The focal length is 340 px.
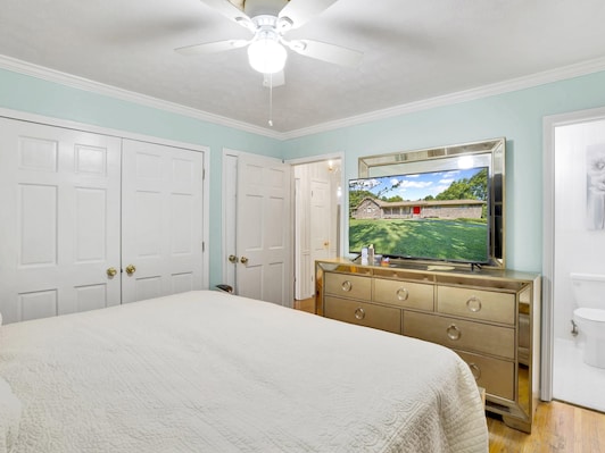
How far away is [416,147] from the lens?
3.06 m

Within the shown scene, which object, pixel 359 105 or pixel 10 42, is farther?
pixel 359 105

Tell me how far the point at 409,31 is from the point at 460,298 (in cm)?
175

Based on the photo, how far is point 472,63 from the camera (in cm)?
225

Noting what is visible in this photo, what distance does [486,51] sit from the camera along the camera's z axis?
6.87 ft

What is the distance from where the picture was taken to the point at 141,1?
170cm

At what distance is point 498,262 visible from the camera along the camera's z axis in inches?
101

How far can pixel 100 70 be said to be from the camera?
2.52 metres

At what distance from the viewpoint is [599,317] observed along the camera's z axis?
295 cm

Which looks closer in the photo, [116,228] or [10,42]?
[10,42]

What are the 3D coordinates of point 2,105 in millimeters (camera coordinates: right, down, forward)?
(-2031, -829, 2393)

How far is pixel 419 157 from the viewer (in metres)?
2.99

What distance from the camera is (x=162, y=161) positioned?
3.14m

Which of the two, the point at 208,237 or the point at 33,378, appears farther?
the point at 208,237

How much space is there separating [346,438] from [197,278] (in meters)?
2.74

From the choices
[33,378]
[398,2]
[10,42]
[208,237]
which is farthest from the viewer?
[208,237]

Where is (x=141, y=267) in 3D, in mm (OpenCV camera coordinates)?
(-1403, 358, 3035)

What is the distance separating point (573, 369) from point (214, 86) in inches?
157

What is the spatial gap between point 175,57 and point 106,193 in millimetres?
1263

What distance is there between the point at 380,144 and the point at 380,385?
259 centimetres

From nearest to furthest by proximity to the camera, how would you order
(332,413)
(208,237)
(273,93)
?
(332,413) < (273,93) < (208,237)

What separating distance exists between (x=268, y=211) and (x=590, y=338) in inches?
134

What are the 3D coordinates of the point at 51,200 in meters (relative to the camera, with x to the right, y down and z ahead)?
(-1.84, -0.19, 2.58)
